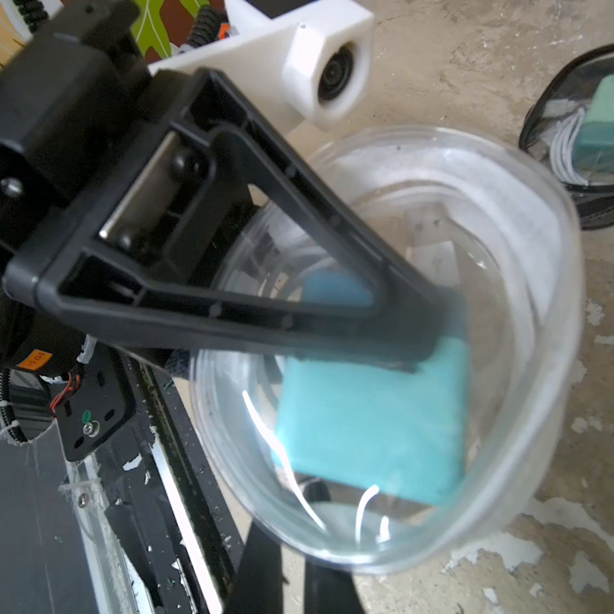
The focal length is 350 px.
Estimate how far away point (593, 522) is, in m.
0.172
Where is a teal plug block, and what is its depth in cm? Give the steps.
Pixel: (370, 425)
Edge pixels: (282, 387), (467, 398)
Size in the image = √((467 - 282)² + (398 - 387)²) = 185 px
Real size ≈ 3.9 cm
Depth = focal length × real size / size in the image = 350 × 3.9 / 185 = 7.4 cm
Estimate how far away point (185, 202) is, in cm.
8.6
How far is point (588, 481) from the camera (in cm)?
17.7
